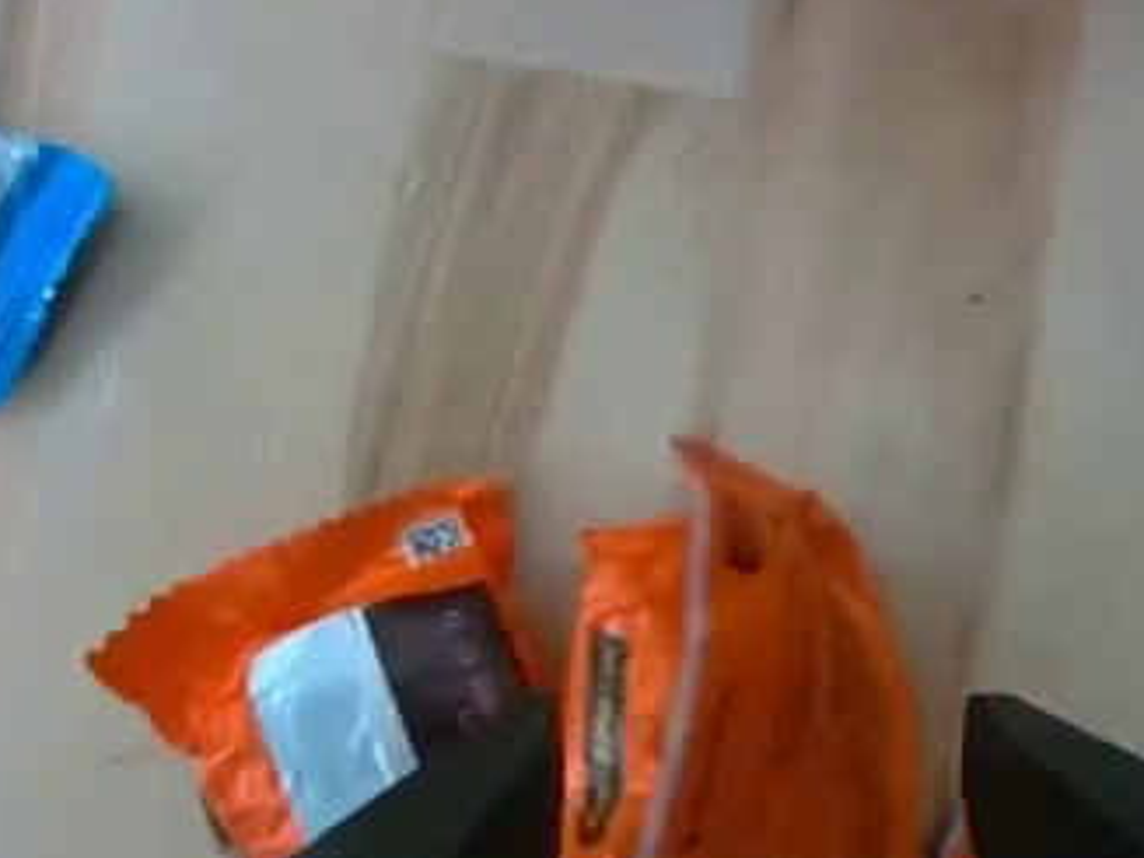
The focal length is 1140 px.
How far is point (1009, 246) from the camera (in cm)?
14.8
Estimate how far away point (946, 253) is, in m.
0.15
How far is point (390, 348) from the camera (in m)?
0.15
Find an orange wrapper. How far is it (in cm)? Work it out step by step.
Pixel: (330, 656)
Endpoints: (185, 752), (512, 530)
Apparent size = √((512 − 185)² + (752 − 530)²) = 395 px
Actual size ≈ 4.7 cm
Depth = focal length × actual size ÷ apparent size = 1140 × 4.7 ÷ 395 = 13.6 cm
